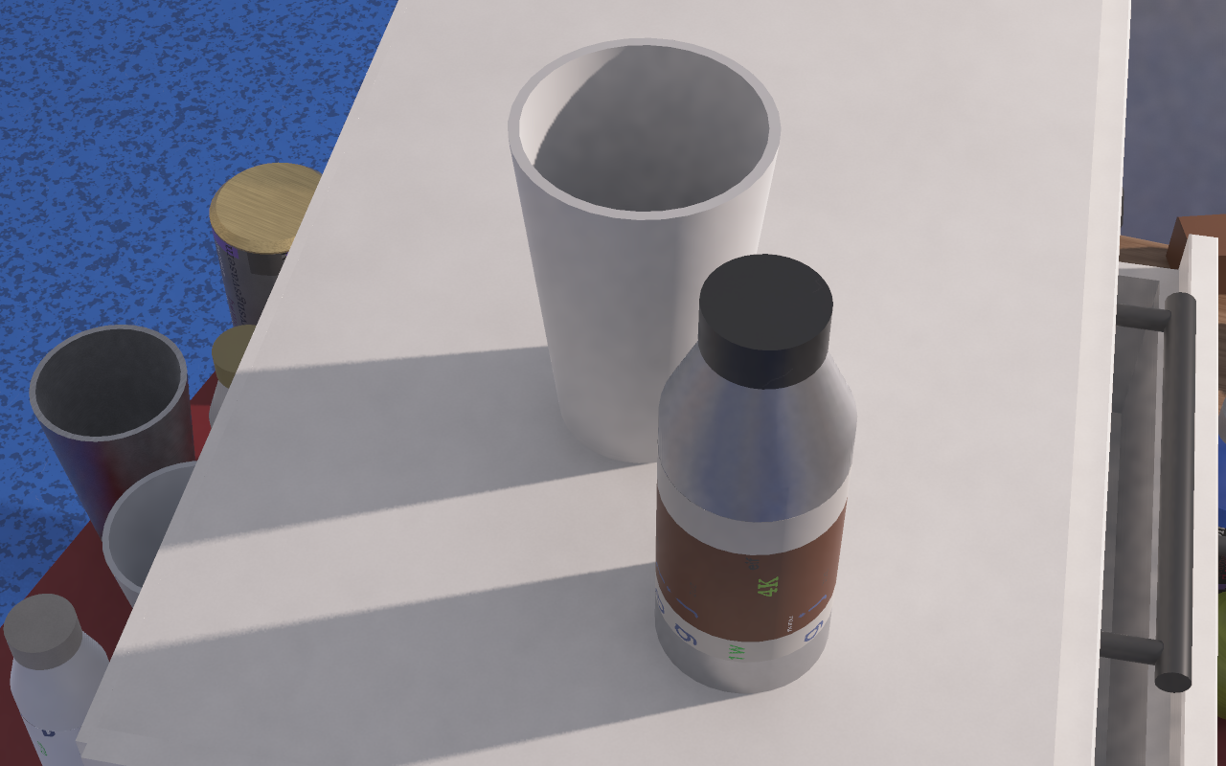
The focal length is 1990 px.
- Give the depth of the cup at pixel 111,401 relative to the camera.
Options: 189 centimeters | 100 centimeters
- 100 centimeters
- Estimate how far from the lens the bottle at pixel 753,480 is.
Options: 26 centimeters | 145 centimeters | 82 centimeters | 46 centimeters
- 46 centimeters
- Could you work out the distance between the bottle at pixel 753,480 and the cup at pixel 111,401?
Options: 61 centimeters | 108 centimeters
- 61 centimeters
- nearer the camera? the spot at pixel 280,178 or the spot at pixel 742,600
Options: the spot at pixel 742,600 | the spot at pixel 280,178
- the spot at pixel 742,600
